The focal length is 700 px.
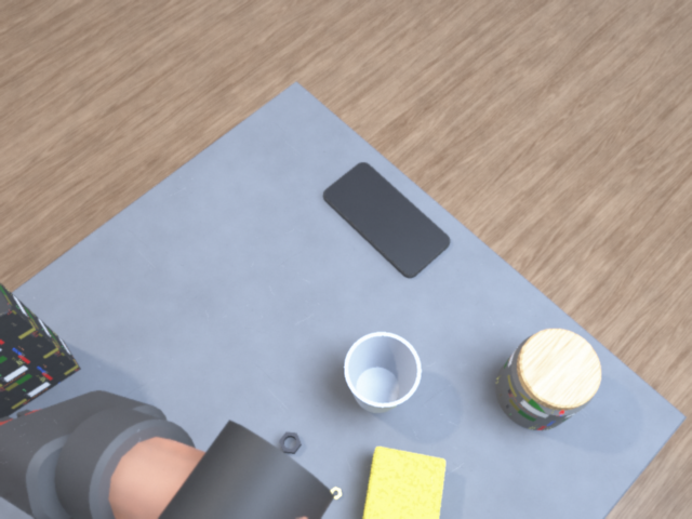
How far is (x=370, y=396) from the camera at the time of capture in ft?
2.38

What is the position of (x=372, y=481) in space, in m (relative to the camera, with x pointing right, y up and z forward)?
(0.025, -0.208, 0.653)

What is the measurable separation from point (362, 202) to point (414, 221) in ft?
0.21

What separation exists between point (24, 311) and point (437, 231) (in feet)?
1.44

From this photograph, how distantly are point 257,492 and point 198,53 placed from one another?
161.7cm

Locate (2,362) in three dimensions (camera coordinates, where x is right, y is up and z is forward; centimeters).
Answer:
(-30.7, -9.2, 62.5)

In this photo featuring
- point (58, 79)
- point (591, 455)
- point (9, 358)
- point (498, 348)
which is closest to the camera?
point (9, 358)

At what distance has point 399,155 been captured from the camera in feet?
5.36

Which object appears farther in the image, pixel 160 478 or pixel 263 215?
pixel 263 215

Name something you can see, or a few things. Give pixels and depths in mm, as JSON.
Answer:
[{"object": "cup", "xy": [382, 371], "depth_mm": 735}, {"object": "jar", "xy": [548, 380], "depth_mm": 641}, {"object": "phone", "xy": [386, 220], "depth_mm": 807}]

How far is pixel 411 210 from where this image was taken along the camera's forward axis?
81.3 cm

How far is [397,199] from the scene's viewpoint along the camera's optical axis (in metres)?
0.82

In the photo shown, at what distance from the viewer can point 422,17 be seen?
181.3 centimetres

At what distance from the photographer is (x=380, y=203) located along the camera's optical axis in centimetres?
81.5

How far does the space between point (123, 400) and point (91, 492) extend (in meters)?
0.09

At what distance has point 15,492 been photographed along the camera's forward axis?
1.206ft

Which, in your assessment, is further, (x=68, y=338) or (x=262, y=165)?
(x=262, y=165)

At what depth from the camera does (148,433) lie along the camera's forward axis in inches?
13.91
